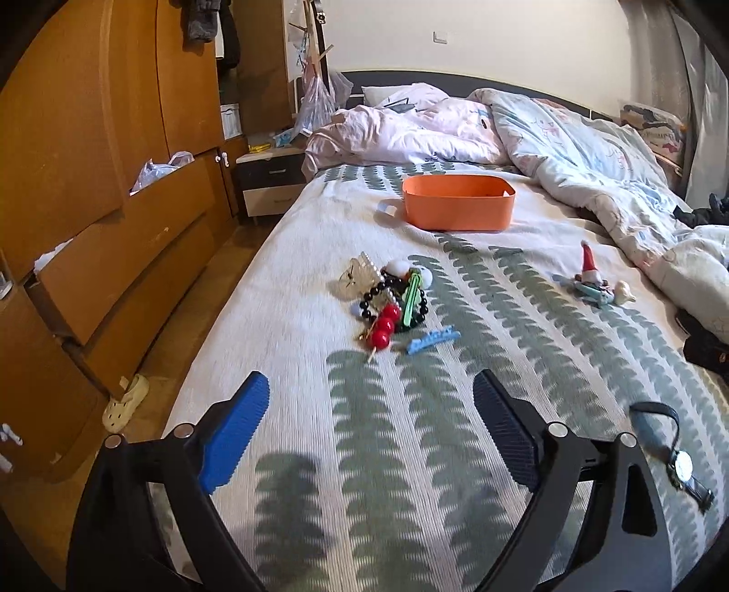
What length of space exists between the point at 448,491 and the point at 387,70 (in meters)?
1.793

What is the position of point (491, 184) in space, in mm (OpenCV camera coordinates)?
(255, -228, 496)

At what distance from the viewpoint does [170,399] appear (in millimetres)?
673

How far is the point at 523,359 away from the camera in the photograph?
0.768ft

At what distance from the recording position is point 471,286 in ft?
1.123

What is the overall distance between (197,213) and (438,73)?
1479 millimetres

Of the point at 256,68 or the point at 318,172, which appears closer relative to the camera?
the point at 318,172

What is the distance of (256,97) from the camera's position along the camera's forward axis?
51.87 inches

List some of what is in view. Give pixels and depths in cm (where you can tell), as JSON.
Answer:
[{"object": "blue hair clip", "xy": [433, 340], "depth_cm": 26.5}, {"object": "wristwatch", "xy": [678, 460]}]

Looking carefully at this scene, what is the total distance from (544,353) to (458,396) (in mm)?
103

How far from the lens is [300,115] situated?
110.5 cm

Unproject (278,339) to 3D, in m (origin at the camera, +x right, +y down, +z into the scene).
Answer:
(-0.088, 0.042, 0.272)

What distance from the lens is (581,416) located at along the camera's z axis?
6.88 inches

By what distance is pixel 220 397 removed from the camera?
0.224 metres

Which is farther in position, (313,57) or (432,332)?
(313,57)

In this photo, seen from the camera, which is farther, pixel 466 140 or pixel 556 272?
pixel 466 140

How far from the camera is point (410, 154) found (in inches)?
31.32

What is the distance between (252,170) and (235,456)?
158.4 cm
